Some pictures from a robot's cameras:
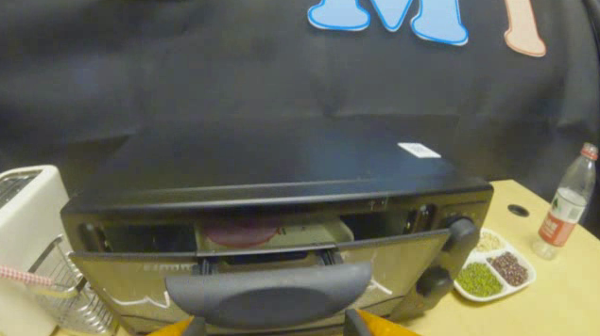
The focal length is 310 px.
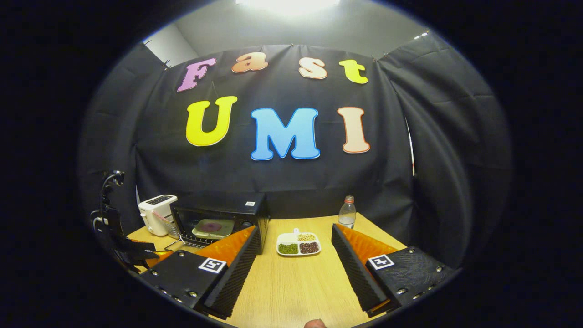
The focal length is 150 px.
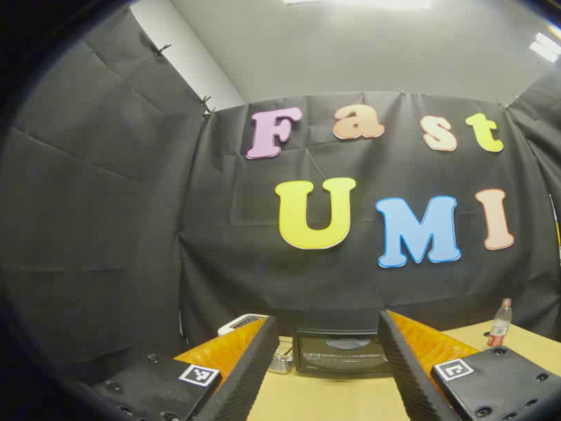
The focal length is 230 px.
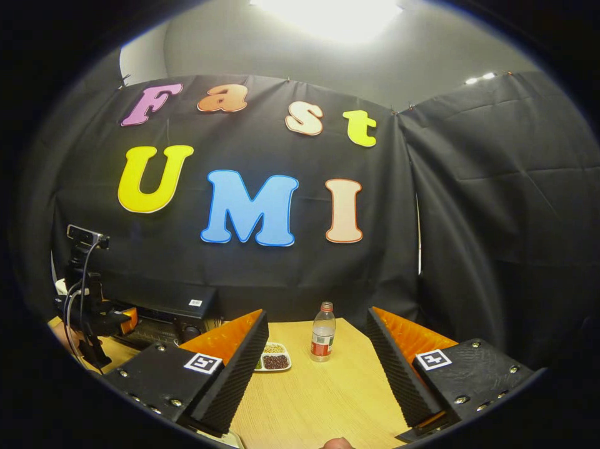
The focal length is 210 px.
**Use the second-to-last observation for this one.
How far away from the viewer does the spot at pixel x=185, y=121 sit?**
116.0cm.

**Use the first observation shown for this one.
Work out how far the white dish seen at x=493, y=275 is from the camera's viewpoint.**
31.7cm.

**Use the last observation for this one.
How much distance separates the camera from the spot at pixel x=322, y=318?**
44.9cm.

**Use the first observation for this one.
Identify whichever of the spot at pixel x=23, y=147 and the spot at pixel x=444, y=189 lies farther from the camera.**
The spot at pixel x=23, y=147.

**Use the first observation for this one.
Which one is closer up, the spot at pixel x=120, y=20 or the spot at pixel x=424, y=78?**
The spot at pixel x=120, y=20.

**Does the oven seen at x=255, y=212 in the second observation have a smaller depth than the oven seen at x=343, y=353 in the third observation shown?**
Yes.

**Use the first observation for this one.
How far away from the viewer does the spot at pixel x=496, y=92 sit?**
63.8cm.

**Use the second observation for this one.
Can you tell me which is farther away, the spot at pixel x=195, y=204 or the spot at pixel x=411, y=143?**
The spot at pixel x=411, y=143.

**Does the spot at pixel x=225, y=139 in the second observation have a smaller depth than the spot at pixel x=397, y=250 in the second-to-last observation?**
Yes.

